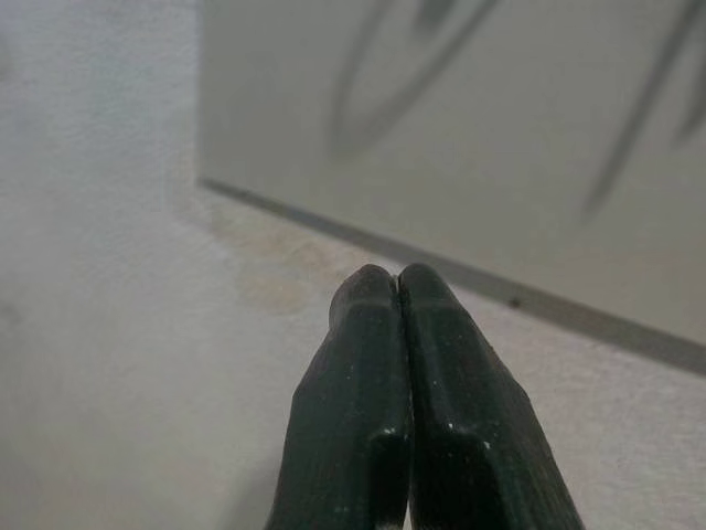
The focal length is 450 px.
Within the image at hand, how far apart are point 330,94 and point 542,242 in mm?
81

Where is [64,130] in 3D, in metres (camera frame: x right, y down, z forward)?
(-0.147, -0.067, 0.229)

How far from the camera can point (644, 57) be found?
104 mm

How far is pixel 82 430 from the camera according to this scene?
35.4 cm

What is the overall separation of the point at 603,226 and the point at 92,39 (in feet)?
0.709

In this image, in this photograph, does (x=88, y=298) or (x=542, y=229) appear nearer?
(x=542, y=229)

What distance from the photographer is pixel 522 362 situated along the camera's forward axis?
0.153 m

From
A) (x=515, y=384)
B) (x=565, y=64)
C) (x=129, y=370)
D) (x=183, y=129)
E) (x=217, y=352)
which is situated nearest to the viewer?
(x=515, y=384)

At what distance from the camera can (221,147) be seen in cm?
18.1

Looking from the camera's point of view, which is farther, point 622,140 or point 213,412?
point 213,412

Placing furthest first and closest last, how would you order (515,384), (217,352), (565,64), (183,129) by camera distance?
(217,352)
(183,129)
(565,64)
(515,384)

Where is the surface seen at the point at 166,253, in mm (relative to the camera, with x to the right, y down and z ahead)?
(-94, -5, 225)

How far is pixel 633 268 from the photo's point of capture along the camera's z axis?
0.403 ft

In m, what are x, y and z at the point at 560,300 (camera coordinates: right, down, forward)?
(0.064, 0.012, 0.138)

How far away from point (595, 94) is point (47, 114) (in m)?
0.250

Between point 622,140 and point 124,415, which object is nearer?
point 622,140

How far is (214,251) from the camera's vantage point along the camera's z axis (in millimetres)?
208

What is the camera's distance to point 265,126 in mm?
165

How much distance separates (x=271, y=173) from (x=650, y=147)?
0.122 m

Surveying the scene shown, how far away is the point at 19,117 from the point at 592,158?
0.279 meters

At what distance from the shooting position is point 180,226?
0.698 feet

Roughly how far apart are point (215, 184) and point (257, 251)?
3.3 cm

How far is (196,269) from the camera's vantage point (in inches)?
8.60
